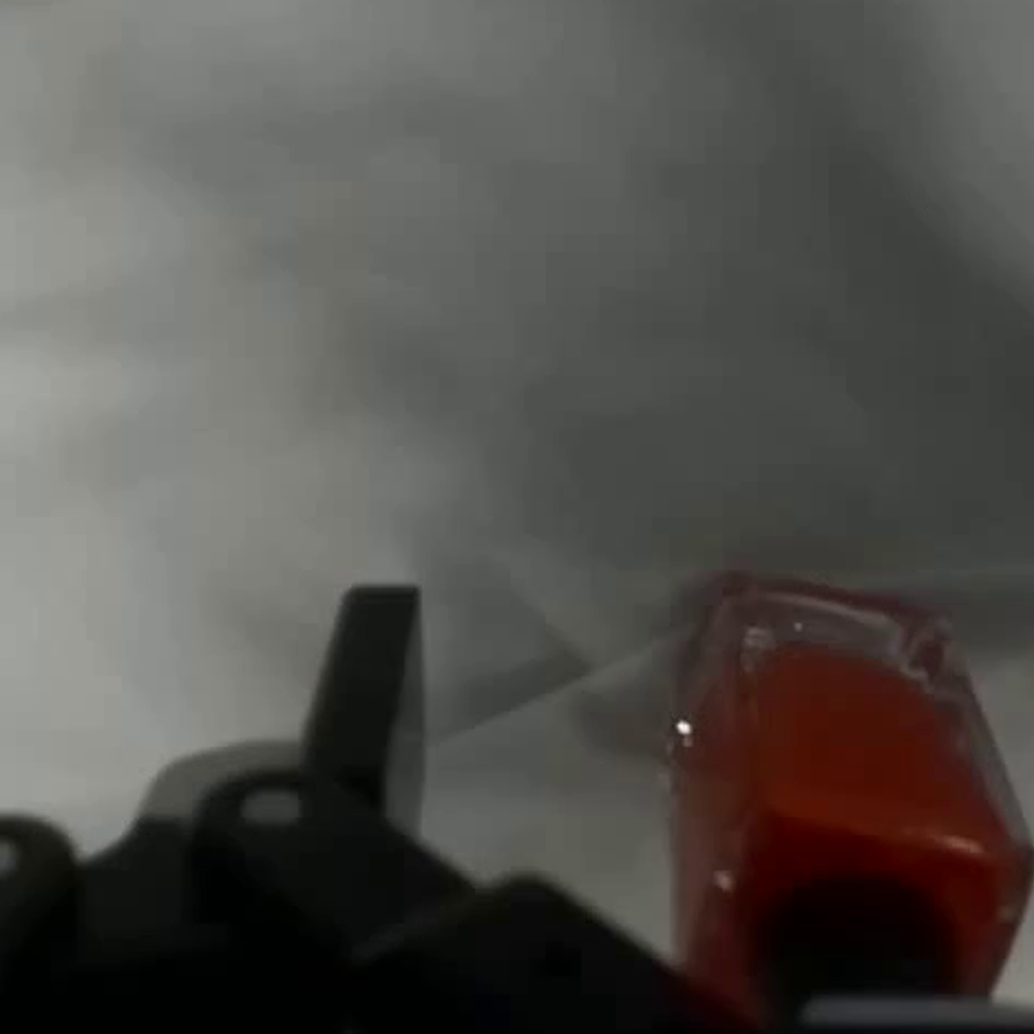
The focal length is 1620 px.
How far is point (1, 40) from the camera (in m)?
0.17
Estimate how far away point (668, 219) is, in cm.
16.8
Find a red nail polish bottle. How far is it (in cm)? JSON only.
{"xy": [856, 856], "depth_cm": 14.3}
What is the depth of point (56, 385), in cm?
17.7
